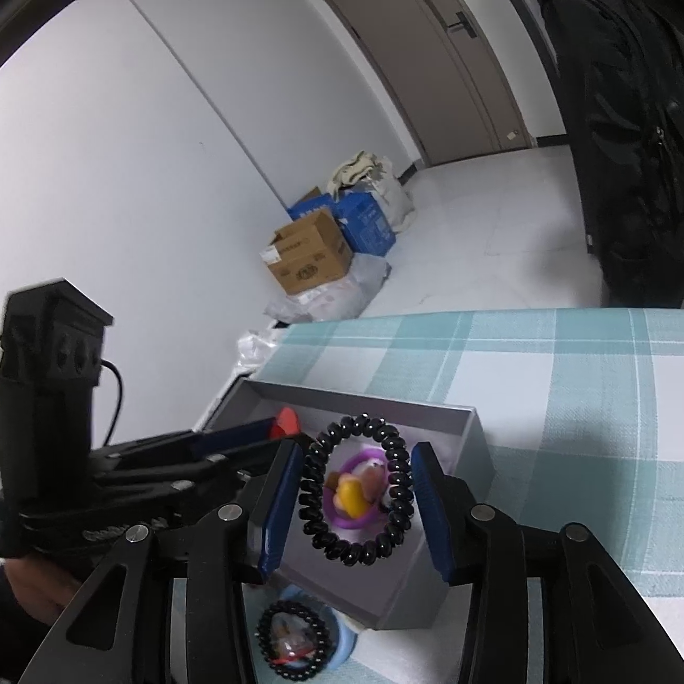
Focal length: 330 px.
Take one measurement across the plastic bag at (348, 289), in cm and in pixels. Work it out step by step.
True size ≈ 43.2 cm
Opposite edges: (290, 323), (389, 266)
Size in pixels = √((389 − 290)² + (323 − 266)²) = 114 px
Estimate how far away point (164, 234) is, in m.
0.883
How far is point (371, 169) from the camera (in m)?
1.227
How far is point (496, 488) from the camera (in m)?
0.157
